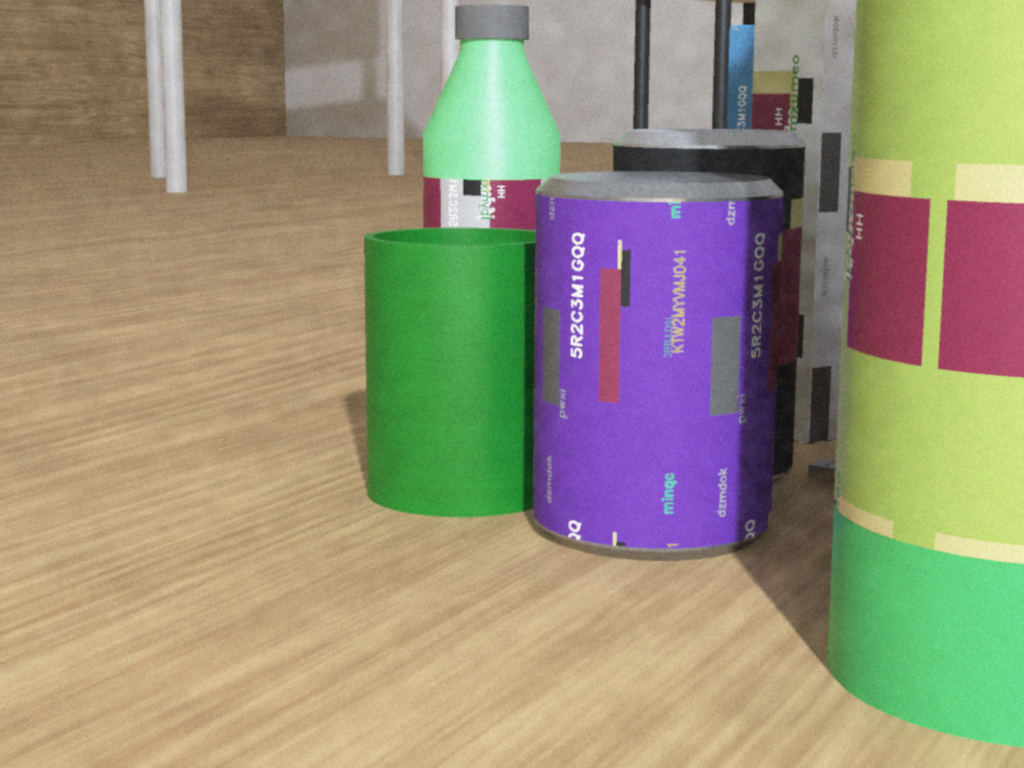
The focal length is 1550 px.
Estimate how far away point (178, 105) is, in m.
2.064
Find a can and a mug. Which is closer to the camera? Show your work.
Can: pixel (656, 361), depth ~ 44.1 cm
Mug: pixel (450, 370), depth ~ 49.3 cm
Compare the depths: 44.1 < 49.3
Closer to the camera: can
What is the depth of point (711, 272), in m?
0.438
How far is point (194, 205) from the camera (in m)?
1.851
